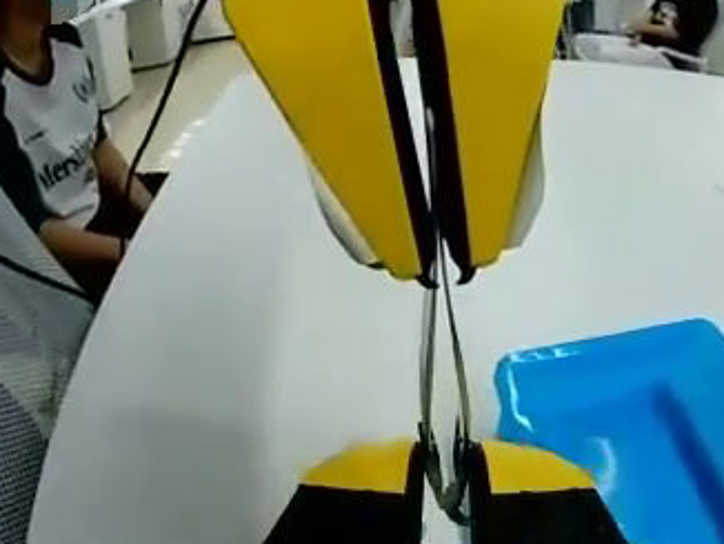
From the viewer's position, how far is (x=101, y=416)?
0.239 metres

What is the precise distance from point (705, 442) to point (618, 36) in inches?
98.19

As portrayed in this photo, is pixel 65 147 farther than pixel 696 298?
Yes

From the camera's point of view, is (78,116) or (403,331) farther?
(78,116)

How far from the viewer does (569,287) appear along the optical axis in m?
0.295

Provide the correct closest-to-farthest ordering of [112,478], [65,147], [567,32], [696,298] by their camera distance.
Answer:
[112,478] → [696,298] → [65,147] → [567,32]

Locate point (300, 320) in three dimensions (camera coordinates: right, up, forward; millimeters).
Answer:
(-39, -31, 293)

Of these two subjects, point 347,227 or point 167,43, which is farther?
point 167,43

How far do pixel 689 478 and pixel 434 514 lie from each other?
0.128 meters

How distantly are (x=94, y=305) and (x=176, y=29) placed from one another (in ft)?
14.659

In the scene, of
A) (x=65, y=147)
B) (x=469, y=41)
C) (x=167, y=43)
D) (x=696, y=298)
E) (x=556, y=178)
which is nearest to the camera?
(x=469, y=41)

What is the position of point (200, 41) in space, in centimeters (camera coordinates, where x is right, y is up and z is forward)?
(-174.3, 226.8, 420.1)

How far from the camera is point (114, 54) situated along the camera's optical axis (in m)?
2.911

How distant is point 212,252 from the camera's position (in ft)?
1.161

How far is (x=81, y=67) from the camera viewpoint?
2.417 feet

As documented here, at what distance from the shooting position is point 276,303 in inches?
12.07

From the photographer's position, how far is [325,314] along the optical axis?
0.971ft

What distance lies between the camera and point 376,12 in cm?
5.9

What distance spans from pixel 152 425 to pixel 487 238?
0.788 ft

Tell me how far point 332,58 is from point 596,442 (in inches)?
8.71

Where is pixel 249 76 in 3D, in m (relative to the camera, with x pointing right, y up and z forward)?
(-0.194, 0.311, 0.709)

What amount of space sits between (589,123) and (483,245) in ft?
1.796

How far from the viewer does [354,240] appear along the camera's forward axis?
6.3 centimetres
